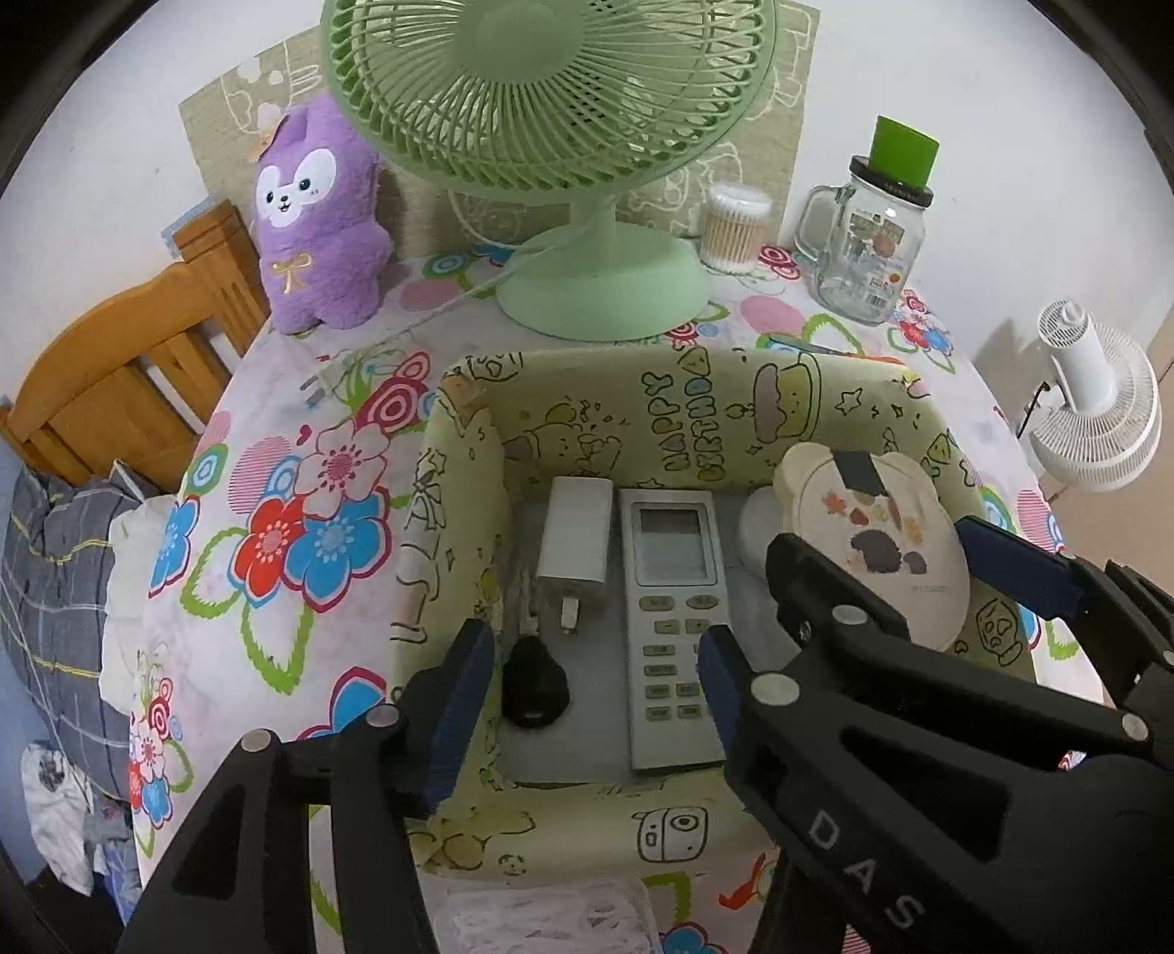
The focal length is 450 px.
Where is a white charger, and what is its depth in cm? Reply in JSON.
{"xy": [577, 534], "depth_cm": 17.3}
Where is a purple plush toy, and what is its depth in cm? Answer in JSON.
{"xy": [323, 246], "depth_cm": 26.2}
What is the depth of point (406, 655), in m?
0.100
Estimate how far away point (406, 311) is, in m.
0.330
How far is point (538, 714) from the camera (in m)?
0.170
